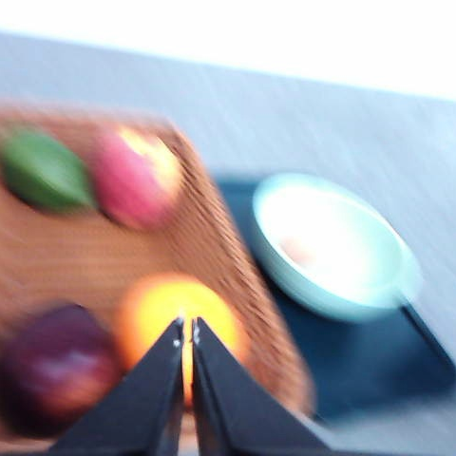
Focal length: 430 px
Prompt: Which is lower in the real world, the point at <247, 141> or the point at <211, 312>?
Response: the point at <247, 141>

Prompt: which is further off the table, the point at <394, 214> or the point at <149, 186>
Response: the point at <149, 186>

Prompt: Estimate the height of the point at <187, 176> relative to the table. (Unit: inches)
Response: around 2.0 inches

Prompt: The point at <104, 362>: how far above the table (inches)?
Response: around 2.5 inches

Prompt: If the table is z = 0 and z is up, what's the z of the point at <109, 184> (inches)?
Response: around 2.3 inches

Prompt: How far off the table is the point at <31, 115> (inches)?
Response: around 2.5 inches

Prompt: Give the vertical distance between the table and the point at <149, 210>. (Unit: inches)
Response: around 1.9 inches

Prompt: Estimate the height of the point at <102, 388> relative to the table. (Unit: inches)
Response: around 2.2 inches

